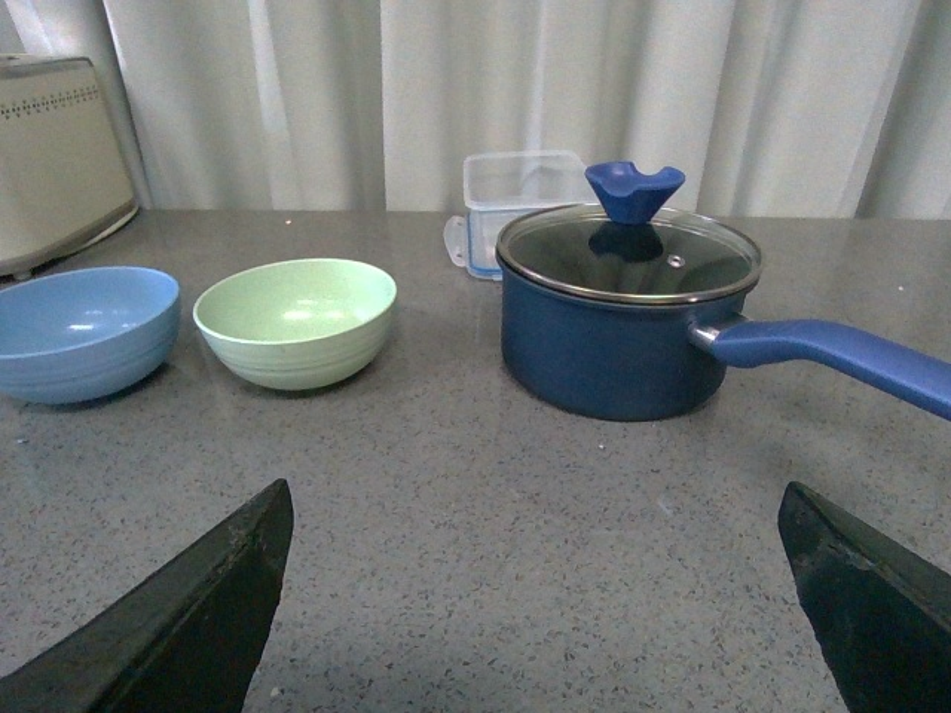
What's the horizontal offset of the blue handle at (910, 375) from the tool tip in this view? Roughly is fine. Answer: right by 17 cm
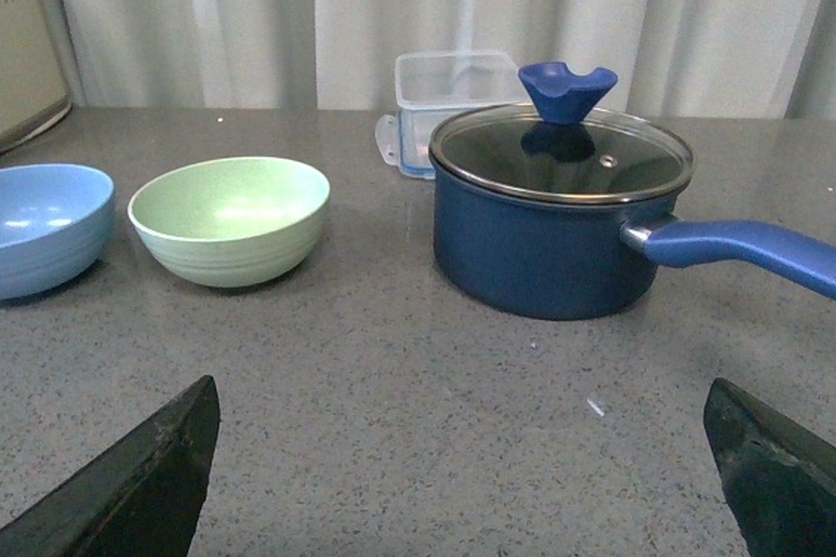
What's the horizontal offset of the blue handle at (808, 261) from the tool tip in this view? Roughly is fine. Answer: right by 17 cm
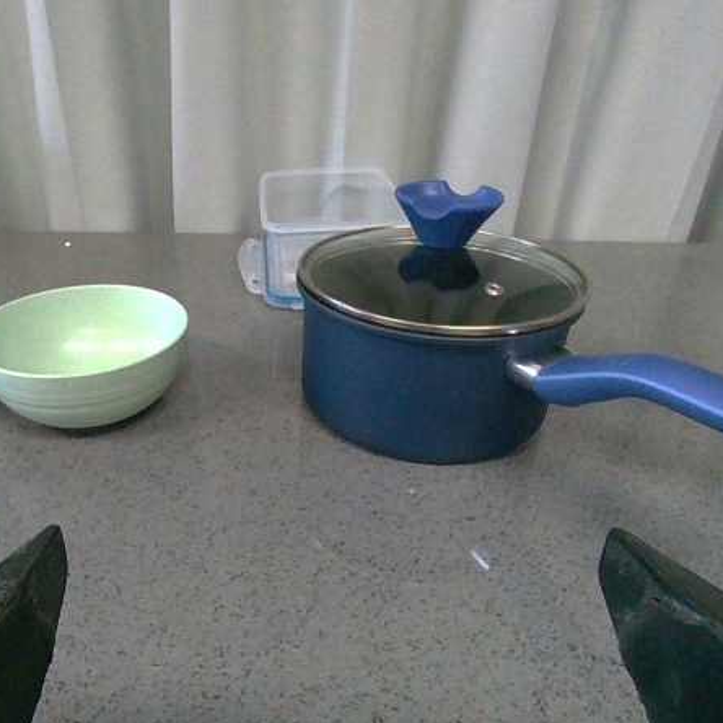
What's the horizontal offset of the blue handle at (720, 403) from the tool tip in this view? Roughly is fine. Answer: right by 17 cm
